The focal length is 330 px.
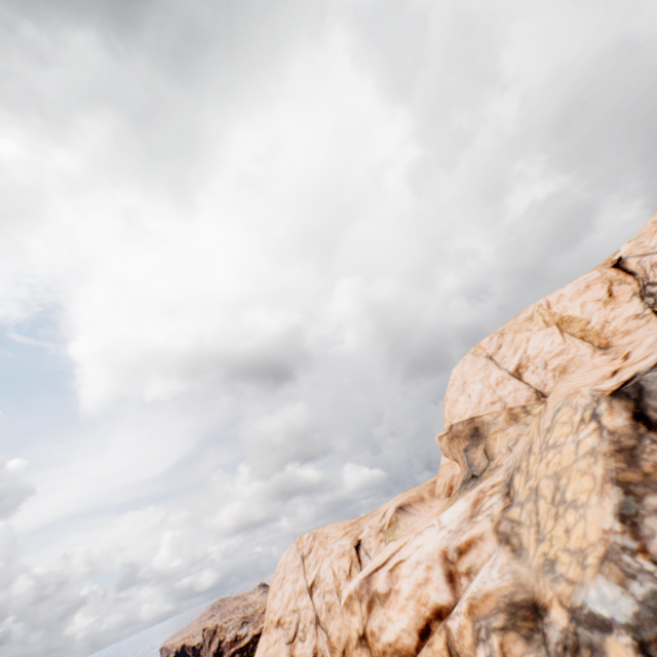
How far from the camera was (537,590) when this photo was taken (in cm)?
1043

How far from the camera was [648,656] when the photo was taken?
7.17 m

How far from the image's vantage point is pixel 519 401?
32125 millimetres

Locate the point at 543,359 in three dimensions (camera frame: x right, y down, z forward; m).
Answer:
(20.51, 2.99, 31.33)

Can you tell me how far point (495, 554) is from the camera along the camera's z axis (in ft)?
40.3

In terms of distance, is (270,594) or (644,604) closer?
(644,604)

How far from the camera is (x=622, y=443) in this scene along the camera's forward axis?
10.0 m

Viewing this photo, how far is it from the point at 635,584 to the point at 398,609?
9.81m

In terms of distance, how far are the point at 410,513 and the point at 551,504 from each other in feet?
83.6

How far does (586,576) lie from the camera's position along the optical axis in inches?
358

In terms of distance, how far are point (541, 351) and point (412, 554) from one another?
25.2 meters

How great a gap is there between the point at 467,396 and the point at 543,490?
27242 millimetres

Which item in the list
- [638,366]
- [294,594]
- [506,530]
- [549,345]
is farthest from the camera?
[294,594]

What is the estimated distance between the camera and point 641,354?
40.0ft

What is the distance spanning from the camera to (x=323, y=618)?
4003 cm

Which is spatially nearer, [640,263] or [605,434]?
[605,434]

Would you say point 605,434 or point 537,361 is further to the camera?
point 537,361

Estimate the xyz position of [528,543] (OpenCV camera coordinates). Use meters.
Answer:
(7.11, 7.66, 11.70)

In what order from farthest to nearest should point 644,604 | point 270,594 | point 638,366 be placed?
1. point 270,594
2. point 638,366
3. point 644,604

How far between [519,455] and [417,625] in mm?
8339

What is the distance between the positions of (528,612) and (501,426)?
800 inches

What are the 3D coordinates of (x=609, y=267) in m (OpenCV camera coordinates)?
(22.56, -4.91, 26.39)

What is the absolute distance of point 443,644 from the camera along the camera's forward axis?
1191 centimetres
